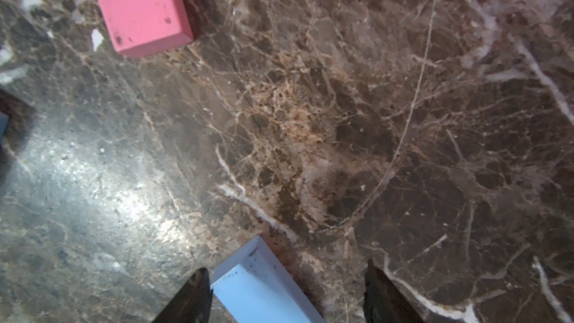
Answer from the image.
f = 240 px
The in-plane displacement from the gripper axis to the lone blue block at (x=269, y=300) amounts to 0.8 centimetres left and 2.6 centimetres down.
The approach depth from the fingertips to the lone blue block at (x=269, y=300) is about 0.9 centimetres.
